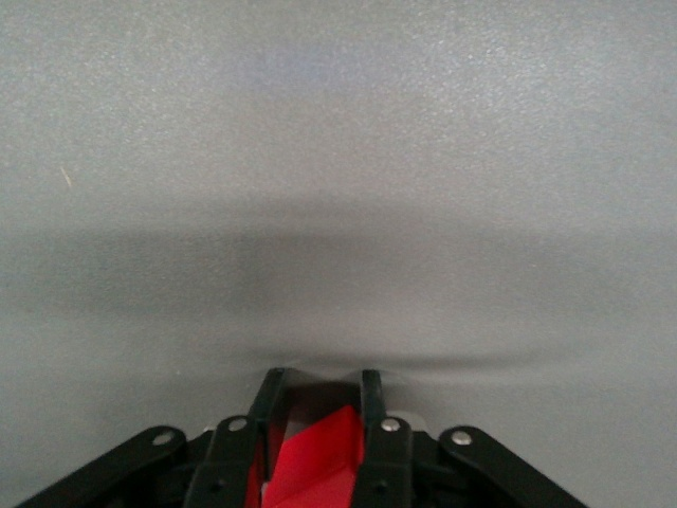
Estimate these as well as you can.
the spot at <215, 55> camera distance (centimeters) ... 13.5
the spot at <579, 415> camera depth (centimeters) ... 15.7
sensor-to-spot at <46, 222> distance (centimeters) ... 14.5
the spot at <579, 415> distance from the spot at <99, 193> (centimeters) ... 19.7
deeper of the spot at <472, 458> and the spot at <587, 46> ... spot at <587, 46>
the spot at <633, 438> distance from lens (centimeters) ... 15.9
